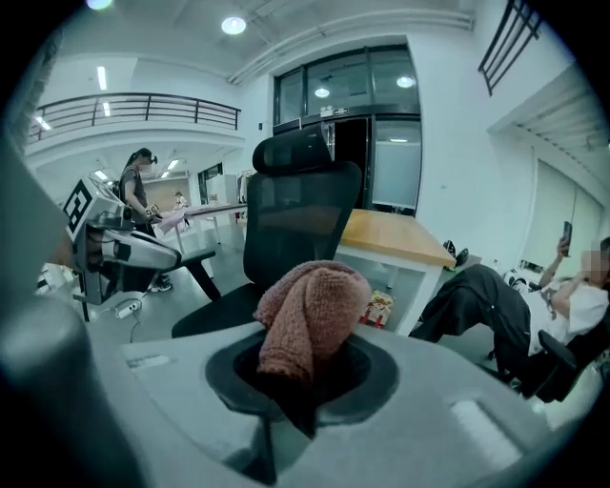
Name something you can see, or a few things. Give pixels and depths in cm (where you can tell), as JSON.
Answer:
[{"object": "seated person", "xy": [572, 305]}, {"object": "bunched cloth", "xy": [309, 314]}, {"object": "chair", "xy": [296, 214], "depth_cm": 49.9}, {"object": "wooden-topped desk", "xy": [391, 235], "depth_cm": 52.9}]

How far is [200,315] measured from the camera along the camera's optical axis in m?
0.48

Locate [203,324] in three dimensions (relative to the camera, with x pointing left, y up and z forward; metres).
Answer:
(0.391, -0.294, 0.442)

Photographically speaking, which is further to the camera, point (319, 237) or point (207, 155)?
point (207, 155)

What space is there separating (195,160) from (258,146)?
5825mm

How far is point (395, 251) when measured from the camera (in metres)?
0.41

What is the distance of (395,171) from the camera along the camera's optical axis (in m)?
2.29

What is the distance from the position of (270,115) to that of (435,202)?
13.571 feet

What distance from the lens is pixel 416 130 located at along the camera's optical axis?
1815 mm

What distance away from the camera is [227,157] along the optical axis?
3.99 m

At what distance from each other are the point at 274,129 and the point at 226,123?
149.8cm

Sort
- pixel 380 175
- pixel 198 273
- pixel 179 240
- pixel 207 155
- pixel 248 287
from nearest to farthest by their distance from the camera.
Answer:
pixel 198 273 → pixel 248 287 → pixel 179 240 → pixel 380 175 → pixel 207 155

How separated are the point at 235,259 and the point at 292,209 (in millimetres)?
1723

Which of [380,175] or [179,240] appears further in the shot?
[380,175]

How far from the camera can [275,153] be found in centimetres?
49.0

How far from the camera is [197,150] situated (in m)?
3.15

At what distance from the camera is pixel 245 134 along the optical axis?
3.31 m

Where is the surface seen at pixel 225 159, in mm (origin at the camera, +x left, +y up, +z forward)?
(2739, 2963, 4072)
